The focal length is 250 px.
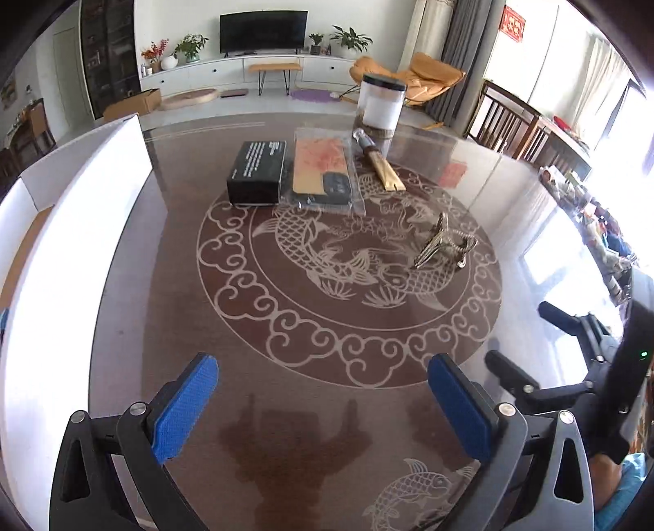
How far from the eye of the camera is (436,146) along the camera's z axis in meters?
0.442

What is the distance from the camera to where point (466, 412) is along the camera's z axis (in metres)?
0.069

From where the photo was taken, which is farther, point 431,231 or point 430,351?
point 431,231

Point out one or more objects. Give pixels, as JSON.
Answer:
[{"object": "glass tabletop", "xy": [327, 347]}]

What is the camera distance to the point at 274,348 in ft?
0.617

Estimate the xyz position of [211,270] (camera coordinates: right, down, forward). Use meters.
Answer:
(-0.101, -0.012, 0.218)

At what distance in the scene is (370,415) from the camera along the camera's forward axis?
168 mm

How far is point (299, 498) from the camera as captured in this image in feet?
0.421

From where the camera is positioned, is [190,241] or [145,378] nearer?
[145,378]

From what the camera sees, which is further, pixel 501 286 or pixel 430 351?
pixel 501 286

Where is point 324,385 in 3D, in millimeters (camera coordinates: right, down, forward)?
(3, 76, 177)

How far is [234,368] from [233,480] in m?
0.088

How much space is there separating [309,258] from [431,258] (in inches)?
5.26

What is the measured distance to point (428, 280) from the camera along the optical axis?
24.0 cm

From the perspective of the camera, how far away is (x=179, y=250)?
0.740ft

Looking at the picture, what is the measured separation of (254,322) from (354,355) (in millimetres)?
85

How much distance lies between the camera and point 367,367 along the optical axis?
0.188 meters

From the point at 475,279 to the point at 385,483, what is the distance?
230 millimetres
